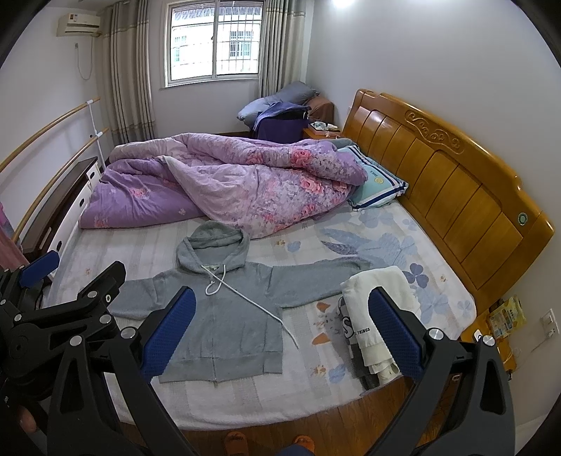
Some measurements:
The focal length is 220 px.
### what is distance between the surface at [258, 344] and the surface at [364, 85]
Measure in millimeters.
2166

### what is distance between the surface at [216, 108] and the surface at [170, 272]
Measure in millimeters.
2914

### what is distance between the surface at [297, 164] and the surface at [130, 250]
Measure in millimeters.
948

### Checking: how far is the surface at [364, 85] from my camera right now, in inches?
63.5

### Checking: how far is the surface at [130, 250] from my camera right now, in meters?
0.861

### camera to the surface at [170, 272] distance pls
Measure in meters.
0.807

